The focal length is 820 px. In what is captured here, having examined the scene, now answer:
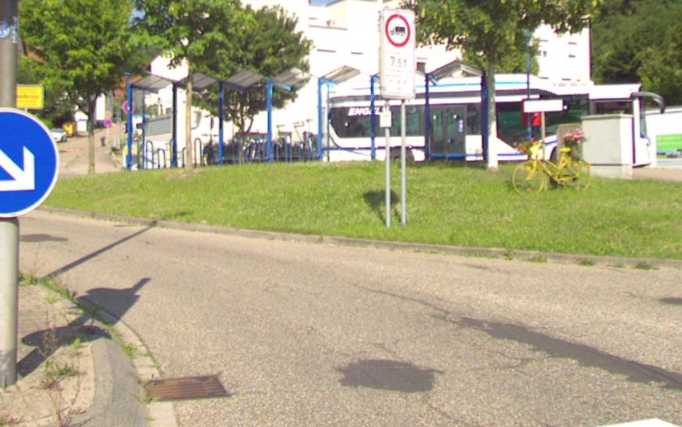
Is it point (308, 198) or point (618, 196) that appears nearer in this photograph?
point (618, 196)

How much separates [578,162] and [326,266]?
25.5ft

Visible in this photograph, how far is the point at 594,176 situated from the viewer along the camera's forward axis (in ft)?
66.0

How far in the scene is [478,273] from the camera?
35.5 ft

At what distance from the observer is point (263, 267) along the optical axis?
10964mm

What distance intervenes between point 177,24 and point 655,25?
58.7 metres

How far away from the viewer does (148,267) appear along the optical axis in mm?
10841

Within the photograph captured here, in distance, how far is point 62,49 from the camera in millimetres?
23030

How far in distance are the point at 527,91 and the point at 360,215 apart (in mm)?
13528

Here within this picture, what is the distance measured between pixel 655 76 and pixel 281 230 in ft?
195

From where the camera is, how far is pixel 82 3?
75.9 feet

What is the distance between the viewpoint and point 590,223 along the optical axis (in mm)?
13786

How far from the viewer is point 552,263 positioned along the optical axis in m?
11.7

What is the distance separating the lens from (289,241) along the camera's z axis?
14.1m

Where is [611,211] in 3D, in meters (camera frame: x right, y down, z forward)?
(4.57, -0.07, 14.63)

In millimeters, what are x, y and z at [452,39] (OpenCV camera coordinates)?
(2545, -3895, 18988)

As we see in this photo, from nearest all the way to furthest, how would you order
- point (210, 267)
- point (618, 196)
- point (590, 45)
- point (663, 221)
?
point (210, 267) → point (663, 221) → point (618, 196) → point (590, 45)

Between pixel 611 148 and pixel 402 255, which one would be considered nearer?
pixel 402 255

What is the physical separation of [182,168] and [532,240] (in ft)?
45.4

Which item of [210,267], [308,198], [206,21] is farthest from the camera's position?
[206,21]

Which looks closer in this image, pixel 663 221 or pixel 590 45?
pixel 663 221

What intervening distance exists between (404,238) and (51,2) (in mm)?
15495

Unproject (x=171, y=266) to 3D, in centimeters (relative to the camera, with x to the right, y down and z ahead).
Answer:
(-224, 68, 1078)
